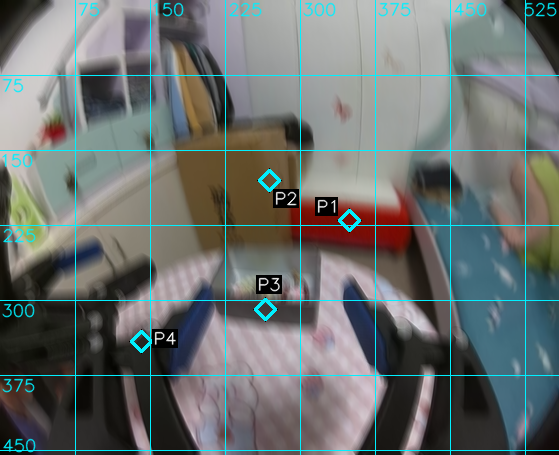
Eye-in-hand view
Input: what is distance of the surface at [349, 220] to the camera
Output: Approx. 1261 millimetres.
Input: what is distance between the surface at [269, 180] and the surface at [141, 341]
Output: Approx. 883 millimetres.
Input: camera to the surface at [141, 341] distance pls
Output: Approx. 63 millimetres.
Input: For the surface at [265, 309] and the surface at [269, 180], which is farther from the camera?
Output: The surface at [269, 180].
